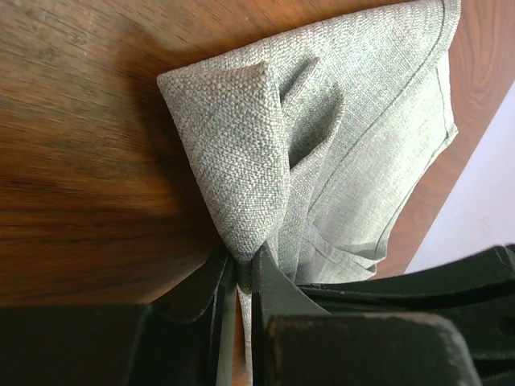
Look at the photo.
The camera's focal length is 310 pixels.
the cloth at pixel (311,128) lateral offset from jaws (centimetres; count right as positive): +3
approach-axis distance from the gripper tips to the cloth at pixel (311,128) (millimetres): 37
